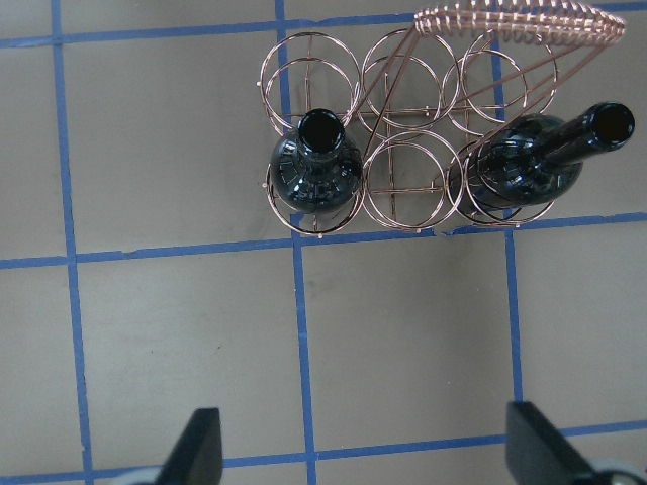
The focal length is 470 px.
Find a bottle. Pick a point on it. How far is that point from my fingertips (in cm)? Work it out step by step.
Where the fingertips would meet: pixel (361, 415), depth ≈ 16.0 cm
Bottle: pixel (317, 140), depth ≈ 25.9 cm
Forward = object depth - fingertip depth = 25.9 - 16.0 = 9.9 cm
Right of the fingertips ≈ -1.7 cm
Down from the fingertips ≈ -11.5 cm
Distance = √(forward² + right² + down²) = √(9.9² + (-1.7)² + (-11.5)²) = 15.3 cm
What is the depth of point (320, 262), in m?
0.52
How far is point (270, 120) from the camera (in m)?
0.51
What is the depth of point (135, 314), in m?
0.51
